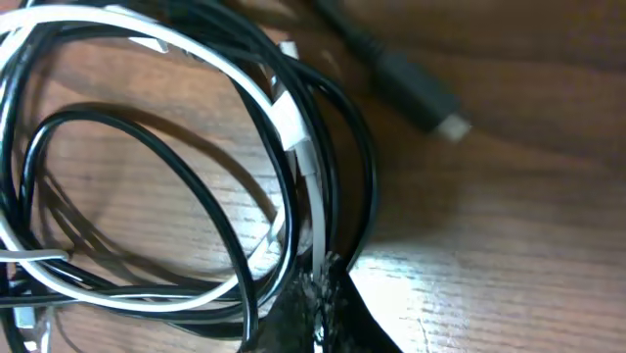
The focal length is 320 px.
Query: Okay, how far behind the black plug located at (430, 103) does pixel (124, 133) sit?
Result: 2.5 centimeters.
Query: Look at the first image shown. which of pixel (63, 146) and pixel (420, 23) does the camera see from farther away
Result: Pixel (63, 146).
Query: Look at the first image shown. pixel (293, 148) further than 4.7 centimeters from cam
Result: Yes.
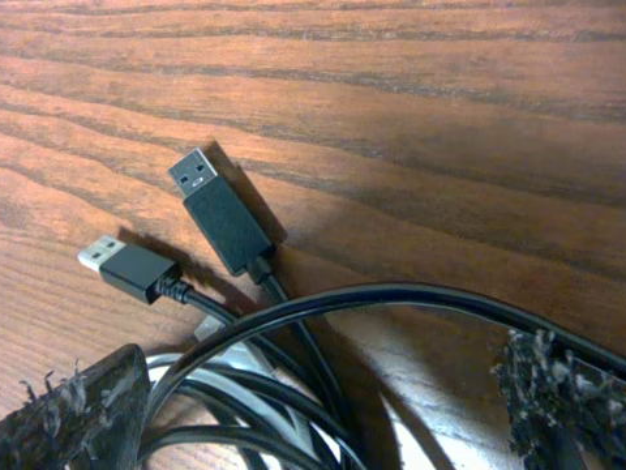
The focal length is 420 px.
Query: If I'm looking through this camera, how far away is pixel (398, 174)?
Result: 10.9 centimeters.
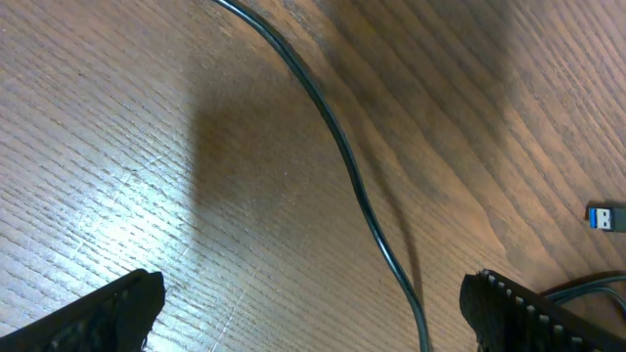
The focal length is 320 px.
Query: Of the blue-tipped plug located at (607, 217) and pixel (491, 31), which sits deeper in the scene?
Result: The blue-tipped plug located at (607, 217).
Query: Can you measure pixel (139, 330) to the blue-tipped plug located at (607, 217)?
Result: 25.0 centimeters.
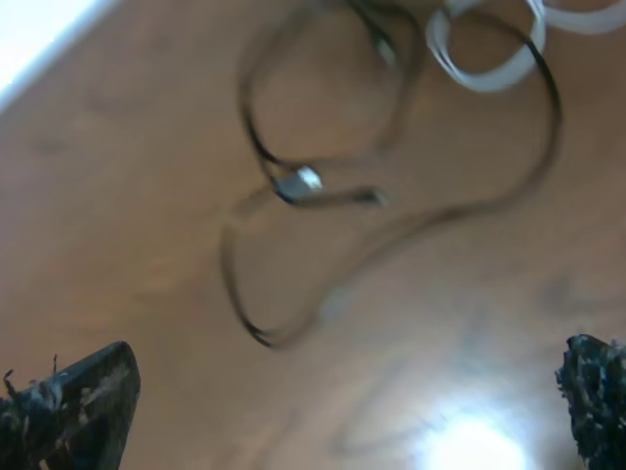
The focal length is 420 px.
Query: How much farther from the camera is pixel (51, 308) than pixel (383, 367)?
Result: 15.8 centimeters.
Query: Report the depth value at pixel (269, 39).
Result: 44.5 centimeters.
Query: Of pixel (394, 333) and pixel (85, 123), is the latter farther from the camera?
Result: Yes.
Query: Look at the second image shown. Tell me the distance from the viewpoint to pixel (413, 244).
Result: 10.7 centimeters.
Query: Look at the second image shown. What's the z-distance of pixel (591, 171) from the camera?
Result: 9.2 centimeters.
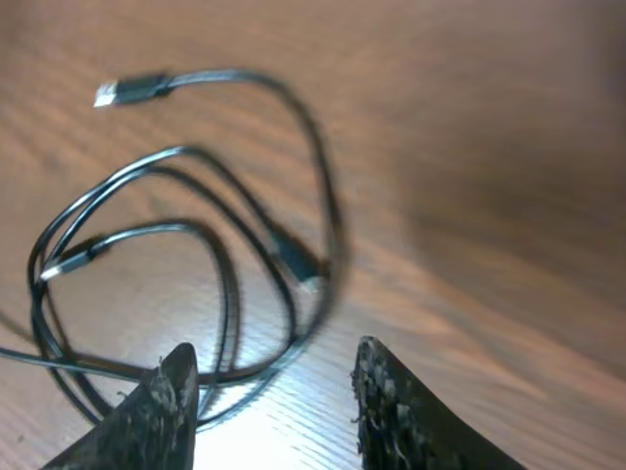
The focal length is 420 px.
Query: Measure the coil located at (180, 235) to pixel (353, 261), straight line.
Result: 9.2 centimeters.
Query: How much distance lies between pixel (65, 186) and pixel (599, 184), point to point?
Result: 27.0 centimeters.
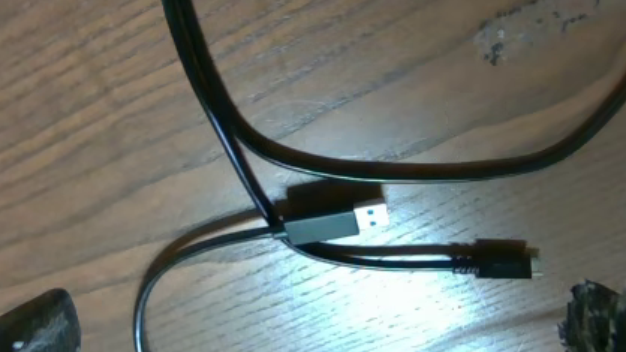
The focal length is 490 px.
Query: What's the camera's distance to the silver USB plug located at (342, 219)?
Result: 18.9 centimeters.
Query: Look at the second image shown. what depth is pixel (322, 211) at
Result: 11.8 centimeters.
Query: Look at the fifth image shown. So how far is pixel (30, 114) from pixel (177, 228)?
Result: 12.9 centimeters.
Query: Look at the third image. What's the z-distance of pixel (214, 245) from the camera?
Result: 14.9 centimeters.
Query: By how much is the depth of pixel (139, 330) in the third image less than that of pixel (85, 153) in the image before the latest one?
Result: 14.9 centimeters.
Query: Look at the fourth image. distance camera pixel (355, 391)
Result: 38.9 centimeters.
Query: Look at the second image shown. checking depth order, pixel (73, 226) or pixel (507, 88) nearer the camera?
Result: Pixel (507, 88).
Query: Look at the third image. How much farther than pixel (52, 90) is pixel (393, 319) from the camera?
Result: 5.3 centimeters.
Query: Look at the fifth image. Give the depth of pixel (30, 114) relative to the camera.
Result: 24.5 centimeters.
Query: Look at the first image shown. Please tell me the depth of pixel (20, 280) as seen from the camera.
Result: 13.4 centimeters.
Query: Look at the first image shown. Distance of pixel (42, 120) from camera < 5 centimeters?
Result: No.
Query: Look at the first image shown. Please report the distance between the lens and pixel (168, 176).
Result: 11.0 centimeters.
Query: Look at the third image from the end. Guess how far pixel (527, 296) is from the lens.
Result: 33.8 centimeters.
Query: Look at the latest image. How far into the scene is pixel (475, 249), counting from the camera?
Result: 20.1 centimeters.
